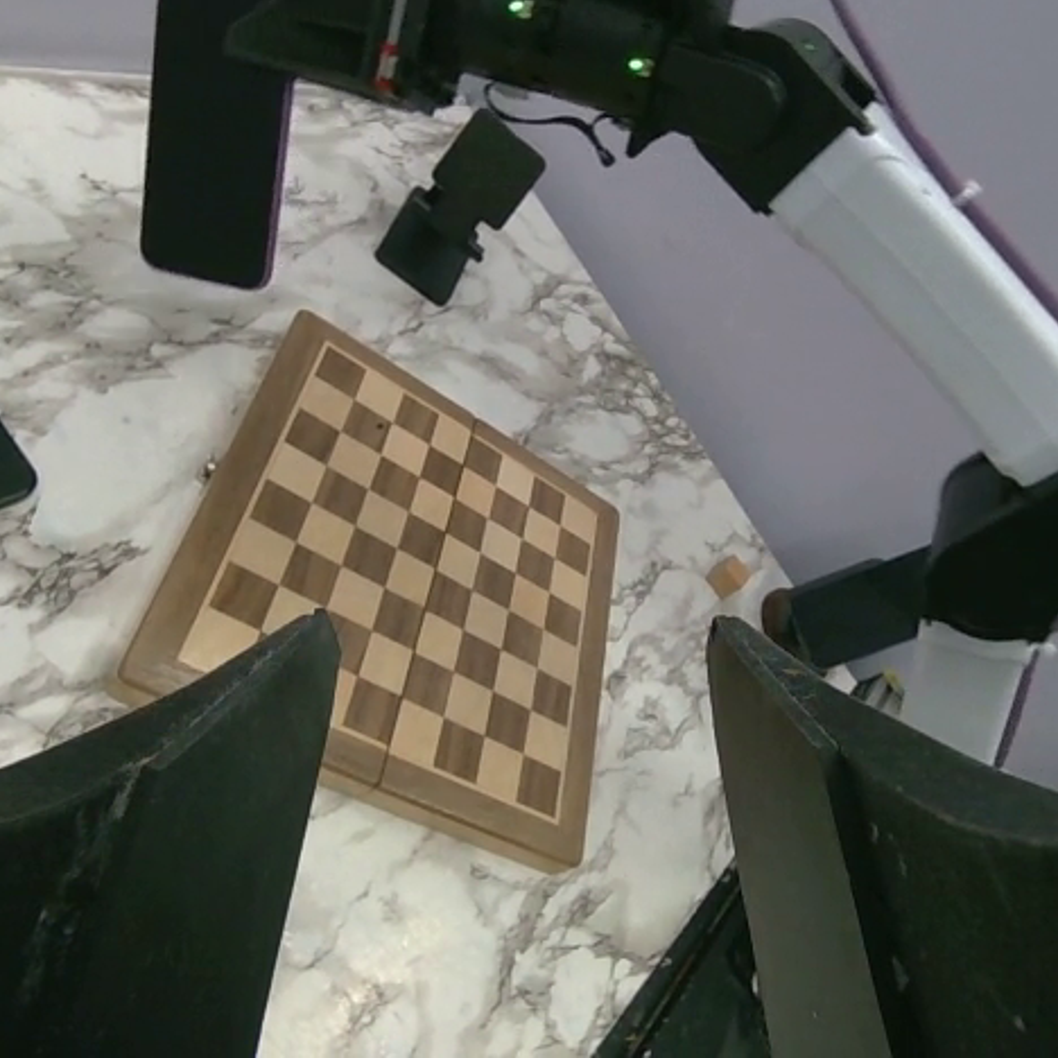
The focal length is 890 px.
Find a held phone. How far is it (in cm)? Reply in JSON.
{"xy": [215, 120], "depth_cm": 43.7}
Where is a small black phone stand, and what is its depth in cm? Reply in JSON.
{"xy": [464, 200], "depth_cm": 69.1}
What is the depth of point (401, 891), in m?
0.48
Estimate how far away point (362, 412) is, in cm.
58.8
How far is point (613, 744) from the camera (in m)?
0.63
